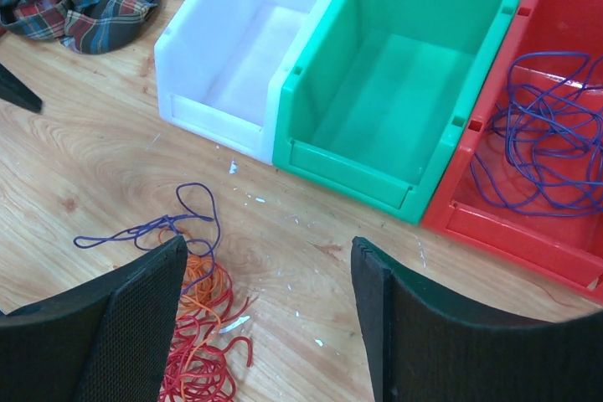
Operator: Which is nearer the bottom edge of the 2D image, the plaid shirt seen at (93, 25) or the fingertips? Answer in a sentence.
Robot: The fingertips are nearer the bottom of the 2D image than the plaid shirt seen at (93, 25).
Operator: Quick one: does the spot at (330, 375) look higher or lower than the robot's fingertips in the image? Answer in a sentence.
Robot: In the image, the spot at (330, 375) appears lower than the robot's fingertips.
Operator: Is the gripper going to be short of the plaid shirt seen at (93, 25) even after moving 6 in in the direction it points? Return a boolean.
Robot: true
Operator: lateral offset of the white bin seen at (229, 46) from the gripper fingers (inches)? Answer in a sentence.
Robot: Compared with the fingertips, the white bin seen at (229, 46) sits off to the side by 2.0 in left.
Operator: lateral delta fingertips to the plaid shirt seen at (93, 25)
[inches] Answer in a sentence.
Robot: The off-center distance of the plaid shirt seen at (93, 25) from the gripper centerline is 8.4 in left.
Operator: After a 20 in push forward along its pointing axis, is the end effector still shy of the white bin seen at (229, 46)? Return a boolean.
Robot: false
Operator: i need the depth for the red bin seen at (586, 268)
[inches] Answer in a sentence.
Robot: From the lens, the red bin seen at (586, 268) is about 8.4 in away.
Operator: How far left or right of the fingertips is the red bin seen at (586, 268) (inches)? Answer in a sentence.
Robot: The left/right displacement of the red bin seen at (586, 268) relative to the tool tip is 7.4 in right.
